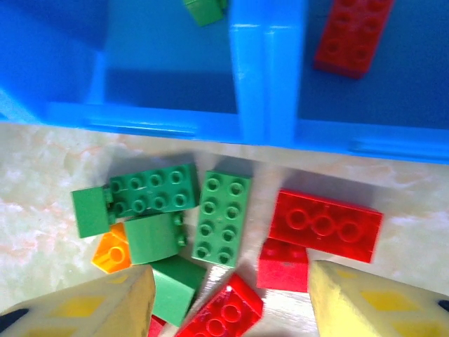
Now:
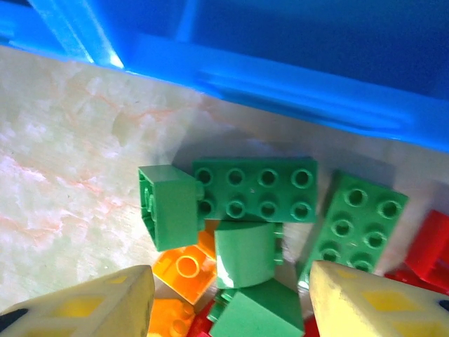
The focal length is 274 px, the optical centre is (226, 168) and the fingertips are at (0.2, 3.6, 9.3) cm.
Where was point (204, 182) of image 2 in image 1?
[115, 190]
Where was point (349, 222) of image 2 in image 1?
[212, 203]
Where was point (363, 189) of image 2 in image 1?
[216, 178]
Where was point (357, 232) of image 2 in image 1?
[220, 210]
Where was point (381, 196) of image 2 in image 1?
[230, 181]
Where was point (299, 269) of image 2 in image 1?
[194, 245]
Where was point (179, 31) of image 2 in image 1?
[89, 95]
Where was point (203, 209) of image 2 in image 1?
[118, 210]
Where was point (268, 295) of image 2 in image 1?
[170, 266]
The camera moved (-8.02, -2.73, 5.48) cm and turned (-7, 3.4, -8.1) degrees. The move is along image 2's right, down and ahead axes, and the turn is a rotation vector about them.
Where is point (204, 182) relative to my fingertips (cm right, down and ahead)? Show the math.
In image 1: (115, 190)
Lens distortion: small
With the camera's turn undone = (115, 190) rotated by (7, -3.4, 8.1) degrees = (96, 139)
Parallax in x = 96 − 204 = -108 px
Pixels from centre = 96 − 226 = -130 px
Depth = (focal length × move right − pixels from centre × move ahead) / parallax = (274 × (-8.02) − (-130) × 5.48) / (-108) = (-2197.48 − (-712.4)) / (-108) = -1485.08 / (-108) = 13.8 cm
Right of the camera = (x − centre x) × depth / focal length = (204 − 226) × 13.8 / 274 = -1.1 cm
Down from the camera = (y − centre y) × depth / focal length = (182 − 168) × 13.8 / 274 = 0.7 cm
From the fingertips = (right, down, depth) − fingertips = (-1.1, 0.7, 13.8) − (0.2, 3.6, 9.3) = (-1.3, -2.9, 4.5) cm
Between the fingers? no
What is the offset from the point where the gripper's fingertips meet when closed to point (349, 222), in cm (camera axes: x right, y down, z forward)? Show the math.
In image 1: (212, 203)
Lens distortion: small
With the camera's turn undone = (212, 203) rotated by (7, -3.4, 8.1) degrees = (193, 166)
Parallax in x = 193 − 349 = -156 px
Pixels from centre = 193 − 226 = -33 px
Depth = (focal length × move right − pixels from centre × move ahead) / parallax = (274 × (-8.02) − (-33) × 5.48) / (-156) = (-2197.48 − (-180.84)) / (-156) = -2016.64 / (-156) = 12.9 cm
Right of the camera = (x − centre x) × depth / focal length = (349 − 226) × 12.9 / 274 = 5.8 cm
Down from the camera = (y − centre y) × depth / focal length = (222 − 168) × 12.9 / 274 = 2.5 cm
From the fingertips = (right, down, depth) − fingertips = (5.8, 2.5, 12.9) − (0.2, 3.6, 9.3) = (5.6, -1.1, 3.6) cm
Between the fingers? no
